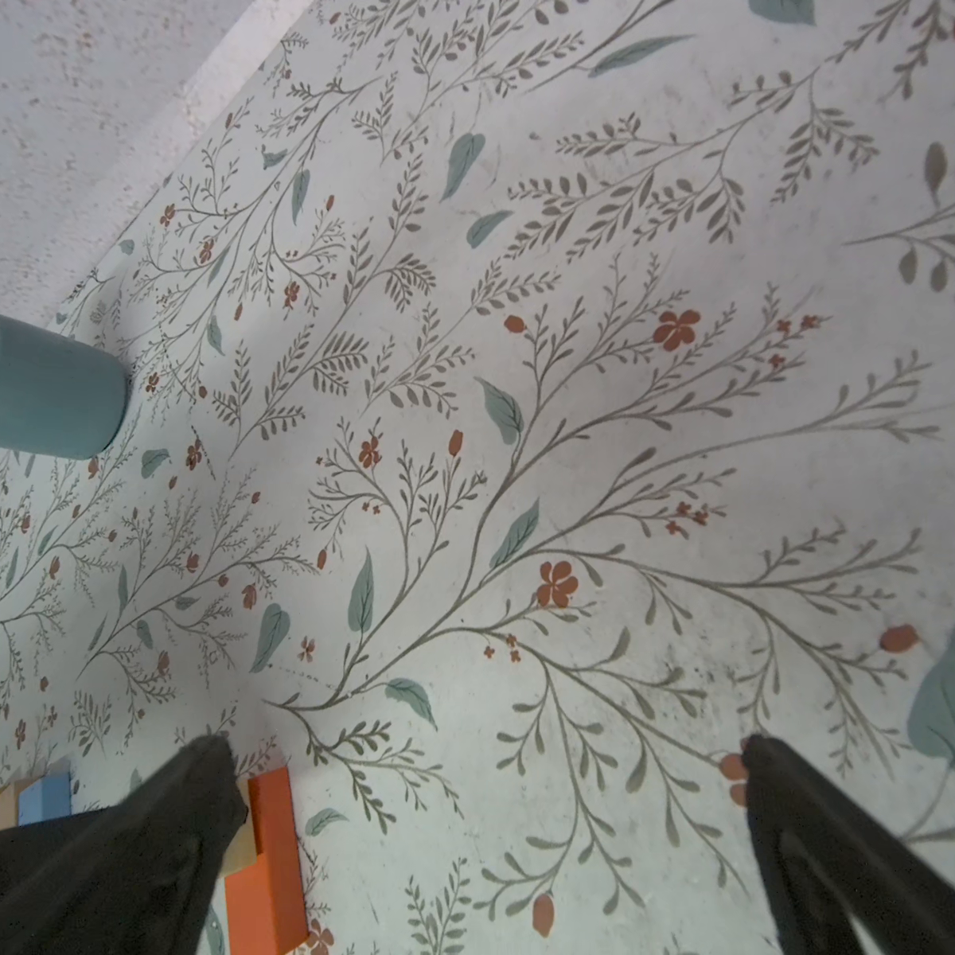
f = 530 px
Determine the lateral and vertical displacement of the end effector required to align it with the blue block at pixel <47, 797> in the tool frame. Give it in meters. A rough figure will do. left 0.26 m, then down 0.21 m
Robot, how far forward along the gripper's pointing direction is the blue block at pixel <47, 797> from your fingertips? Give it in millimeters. 136 mm
